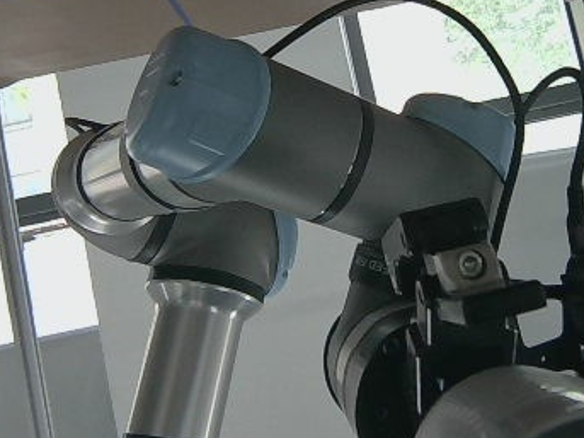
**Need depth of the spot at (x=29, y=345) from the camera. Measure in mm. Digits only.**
1351

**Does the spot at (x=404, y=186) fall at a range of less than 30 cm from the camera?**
no

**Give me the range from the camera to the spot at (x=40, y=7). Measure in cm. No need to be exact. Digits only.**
108

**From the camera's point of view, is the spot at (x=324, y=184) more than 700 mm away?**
no

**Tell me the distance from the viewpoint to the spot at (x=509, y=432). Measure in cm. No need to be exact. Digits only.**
18

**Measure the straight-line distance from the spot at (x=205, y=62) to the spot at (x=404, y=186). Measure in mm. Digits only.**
123

